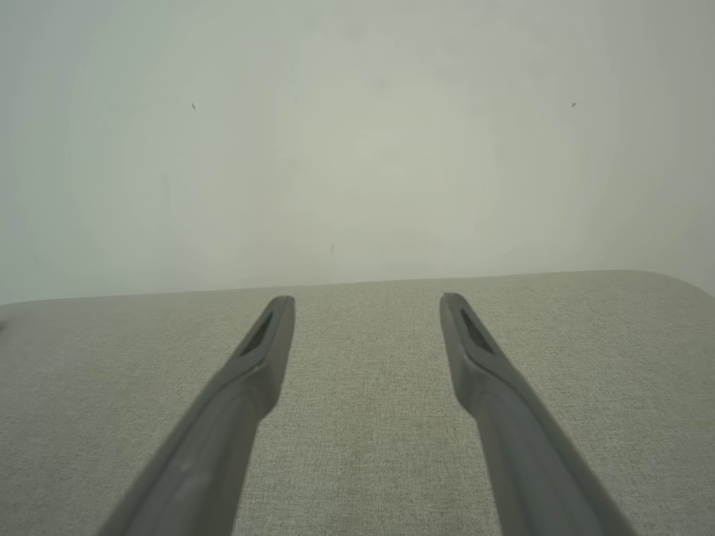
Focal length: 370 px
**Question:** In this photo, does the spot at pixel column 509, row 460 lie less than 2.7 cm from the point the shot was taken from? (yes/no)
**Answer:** No

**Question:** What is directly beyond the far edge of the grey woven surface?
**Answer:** A pale, plain wall

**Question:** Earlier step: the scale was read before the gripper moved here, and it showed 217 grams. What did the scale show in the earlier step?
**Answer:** 217 grams

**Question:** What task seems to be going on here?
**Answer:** No clear task; nothing is being held

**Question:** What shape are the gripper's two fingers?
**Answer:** They are long and taper towards narrow, rounded tips.

